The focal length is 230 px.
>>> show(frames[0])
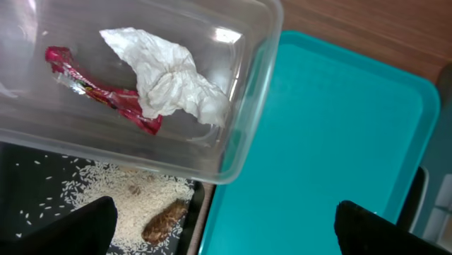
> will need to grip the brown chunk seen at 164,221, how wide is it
~27 millimetres
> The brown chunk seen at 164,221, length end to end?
~73 millimetres
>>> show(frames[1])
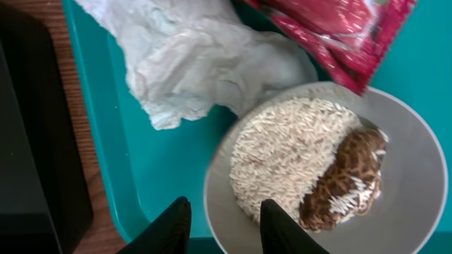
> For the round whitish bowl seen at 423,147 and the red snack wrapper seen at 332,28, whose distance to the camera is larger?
The round whitish bowl
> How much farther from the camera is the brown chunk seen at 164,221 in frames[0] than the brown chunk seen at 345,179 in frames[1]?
177 millimetres
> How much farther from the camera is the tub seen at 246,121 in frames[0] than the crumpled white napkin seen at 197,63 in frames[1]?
97 millimetres
